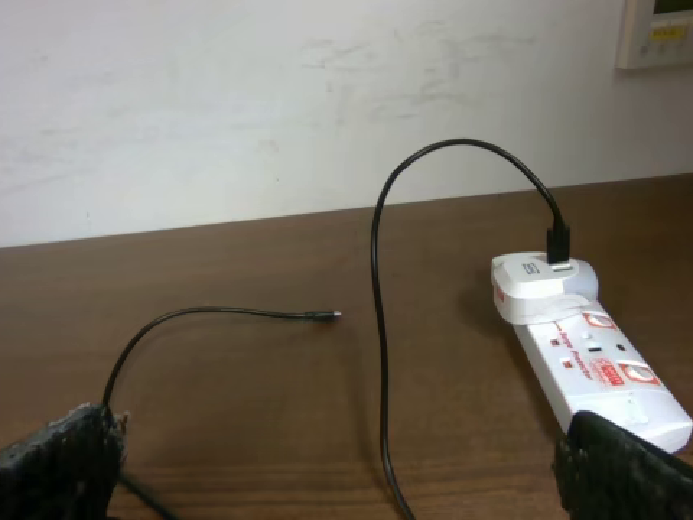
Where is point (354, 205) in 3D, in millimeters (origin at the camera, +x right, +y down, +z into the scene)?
(10, -72, 627)

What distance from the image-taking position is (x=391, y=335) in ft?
1.28

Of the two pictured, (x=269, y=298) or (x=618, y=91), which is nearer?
(x=269, y=298)

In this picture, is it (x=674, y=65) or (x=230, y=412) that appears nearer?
(x=230, y=412)

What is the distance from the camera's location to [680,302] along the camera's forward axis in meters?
0.39

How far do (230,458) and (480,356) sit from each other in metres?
0.19

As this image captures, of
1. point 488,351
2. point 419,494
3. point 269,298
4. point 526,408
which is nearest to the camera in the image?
point 419,494

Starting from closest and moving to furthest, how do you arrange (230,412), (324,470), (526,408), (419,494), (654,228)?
(419,494) < (324,470) < (526,408) < (230,412) < (654,228)

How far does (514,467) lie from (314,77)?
455 mm

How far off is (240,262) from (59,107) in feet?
0.96

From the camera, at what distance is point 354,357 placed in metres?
0.37

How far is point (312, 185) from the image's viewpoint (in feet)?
2.01

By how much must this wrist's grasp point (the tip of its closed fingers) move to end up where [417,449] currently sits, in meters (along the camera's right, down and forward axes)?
(0.045, 0.083, 0.195)

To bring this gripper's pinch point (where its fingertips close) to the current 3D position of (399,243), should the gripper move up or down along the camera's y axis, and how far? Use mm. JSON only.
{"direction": "up", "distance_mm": 53}

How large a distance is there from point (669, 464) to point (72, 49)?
641mm

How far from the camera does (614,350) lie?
310mm

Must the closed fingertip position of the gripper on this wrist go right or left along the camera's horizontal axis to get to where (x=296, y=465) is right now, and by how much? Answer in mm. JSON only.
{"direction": "left", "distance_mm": 30}

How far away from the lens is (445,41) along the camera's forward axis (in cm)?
53.3

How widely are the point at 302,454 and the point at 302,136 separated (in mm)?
398

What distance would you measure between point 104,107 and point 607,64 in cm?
60.0

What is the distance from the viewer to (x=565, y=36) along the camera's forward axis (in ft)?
1.75

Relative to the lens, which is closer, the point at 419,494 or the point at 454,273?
the point at 419,494

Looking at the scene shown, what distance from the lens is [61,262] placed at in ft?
1.91

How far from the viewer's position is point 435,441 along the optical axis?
11.56 inches

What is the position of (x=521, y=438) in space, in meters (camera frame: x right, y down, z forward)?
(0.108, 0.110, 0.289)

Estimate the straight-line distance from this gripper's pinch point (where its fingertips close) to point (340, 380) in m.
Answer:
0.26

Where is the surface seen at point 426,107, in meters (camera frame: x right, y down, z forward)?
(0.097, -0.185, 0.568)
